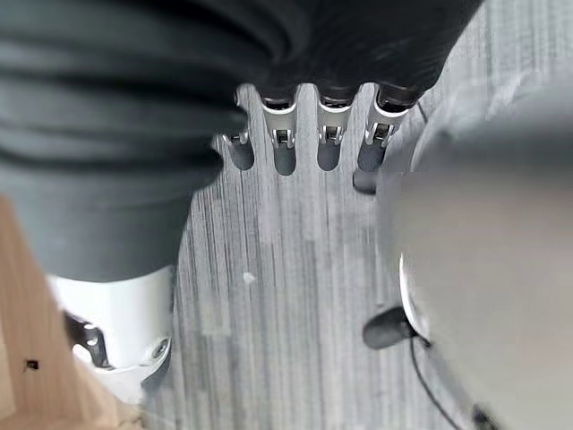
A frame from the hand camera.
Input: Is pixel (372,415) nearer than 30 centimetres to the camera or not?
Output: No
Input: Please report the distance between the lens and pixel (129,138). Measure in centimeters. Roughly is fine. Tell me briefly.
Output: The camera is 5 centimetres from pixel (129,138).
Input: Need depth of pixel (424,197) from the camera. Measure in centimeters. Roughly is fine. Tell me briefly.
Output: That's 16 centimetres.
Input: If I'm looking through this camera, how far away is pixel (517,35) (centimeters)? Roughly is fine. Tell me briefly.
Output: Approximately 51 centimetres.
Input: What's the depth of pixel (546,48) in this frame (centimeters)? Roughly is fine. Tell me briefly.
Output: Maybe 51 centimetres.
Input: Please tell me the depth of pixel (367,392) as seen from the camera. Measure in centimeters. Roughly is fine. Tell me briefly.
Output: Around 63 centimetres.
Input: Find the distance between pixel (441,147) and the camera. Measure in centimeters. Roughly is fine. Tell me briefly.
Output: Depth: 14 centimetres.
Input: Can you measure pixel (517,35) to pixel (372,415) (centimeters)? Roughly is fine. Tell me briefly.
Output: It's about 82 centimetres.
